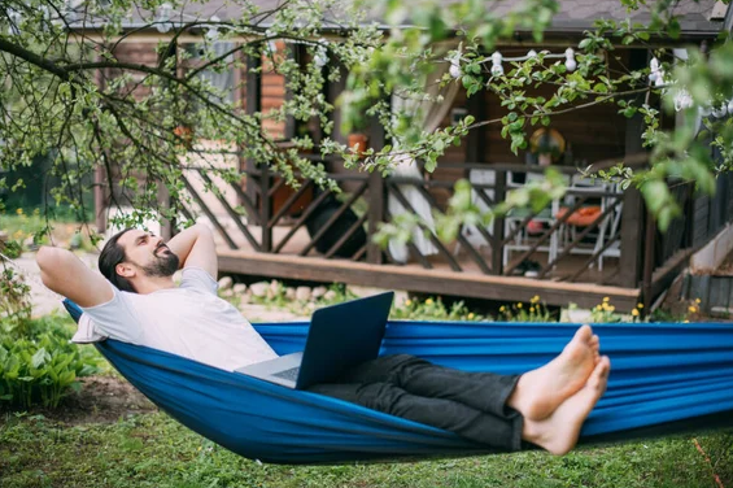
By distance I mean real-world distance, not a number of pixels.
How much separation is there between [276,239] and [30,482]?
4.28 metres

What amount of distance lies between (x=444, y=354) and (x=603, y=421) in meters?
0.69

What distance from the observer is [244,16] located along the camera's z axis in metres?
4.12

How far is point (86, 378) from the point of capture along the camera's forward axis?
458cm

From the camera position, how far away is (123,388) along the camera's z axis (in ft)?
14.8

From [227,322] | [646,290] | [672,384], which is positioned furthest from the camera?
[646,290]

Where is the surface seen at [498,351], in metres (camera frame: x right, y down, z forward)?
(0.41, 0.33, 2.68)

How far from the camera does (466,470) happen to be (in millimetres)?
3437

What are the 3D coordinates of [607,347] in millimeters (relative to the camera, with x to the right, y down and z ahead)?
(696, 298, 2491)

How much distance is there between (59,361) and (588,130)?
17.0ft

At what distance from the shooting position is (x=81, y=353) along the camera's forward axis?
4.81 meters

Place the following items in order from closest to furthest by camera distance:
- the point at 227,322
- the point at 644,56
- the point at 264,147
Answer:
1. the point at 227,322
2. the point at 264,147
3. the point at 644,56

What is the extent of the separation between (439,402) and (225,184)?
20.6ft

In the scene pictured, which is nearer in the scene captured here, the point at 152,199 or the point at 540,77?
the point at 540,77

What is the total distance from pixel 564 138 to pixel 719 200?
1.69 metres

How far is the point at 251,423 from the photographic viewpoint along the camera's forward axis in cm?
243

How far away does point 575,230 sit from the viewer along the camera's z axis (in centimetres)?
658

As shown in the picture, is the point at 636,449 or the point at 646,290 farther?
the point at 646,290

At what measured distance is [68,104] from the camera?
139 inches

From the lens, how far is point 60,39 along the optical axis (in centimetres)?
417

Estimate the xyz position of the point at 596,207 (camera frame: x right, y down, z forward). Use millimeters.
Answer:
(1669, -269, 6268)

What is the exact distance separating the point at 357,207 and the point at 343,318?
16.6 feet
